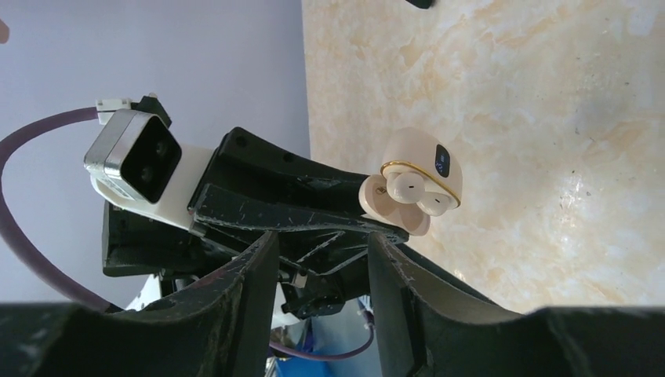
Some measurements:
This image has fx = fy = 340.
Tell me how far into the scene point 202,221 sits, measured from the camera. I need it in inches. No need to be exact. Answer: Looks like 8 inches.
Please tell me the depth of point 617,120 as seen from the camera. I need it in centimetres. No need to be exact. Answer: Approximately 22 centimetres.
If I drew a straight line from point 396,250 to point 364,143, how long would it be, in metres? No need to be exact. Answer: Looks like 0.41 metres.
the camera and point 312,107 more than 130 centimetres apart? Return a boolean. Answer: False
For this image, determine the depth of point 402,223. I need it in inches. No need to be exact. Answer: Point 402,223 sits about 7 inches away.
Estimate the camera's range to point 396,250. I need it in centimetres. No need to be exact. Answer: It's 12 centimetres away.
